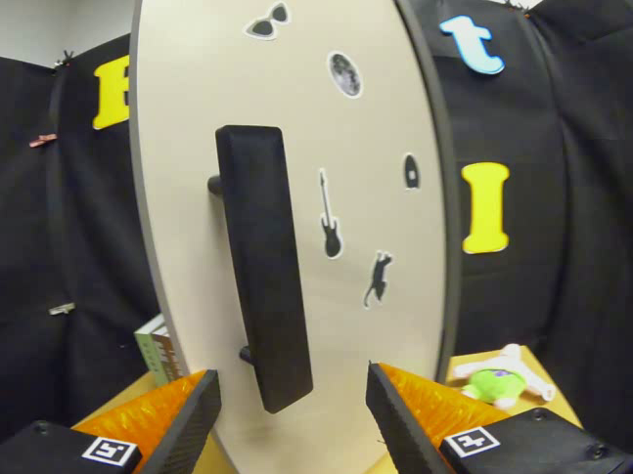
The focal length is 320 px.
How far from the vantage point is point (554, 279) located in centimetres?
80.0

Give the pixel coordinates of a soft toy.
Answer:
(500, 379)

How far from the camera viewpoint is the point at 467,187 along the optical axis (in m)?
0.80

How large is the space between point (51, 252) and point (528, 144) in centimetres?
148.9

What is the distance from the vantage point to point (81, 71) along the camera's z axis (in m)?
0.72

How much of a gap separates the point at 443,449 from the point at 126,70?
3.597ft

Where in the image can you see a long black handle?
[262, 265]

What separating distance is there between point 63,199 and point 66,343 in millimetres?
526

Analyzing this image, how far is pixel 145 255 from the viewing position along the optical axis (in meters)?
0.77

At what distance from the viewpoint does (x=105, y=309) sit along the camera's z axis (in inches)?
31.07

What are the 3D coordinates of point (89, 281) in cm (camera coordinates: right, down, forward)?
(-67.9, 15.7, 78.4)

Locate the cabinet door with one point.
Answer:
[291,197]

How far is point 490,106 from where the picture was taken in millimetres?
754

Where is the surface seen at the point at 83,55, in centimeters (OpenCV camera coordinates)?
(-78.9, -74.1, 71.3)

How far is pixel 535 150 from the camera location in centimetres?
75.7

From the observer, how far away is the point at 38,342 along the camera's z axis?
63.6cm

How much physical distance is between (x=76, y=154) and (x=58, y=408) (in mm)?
946
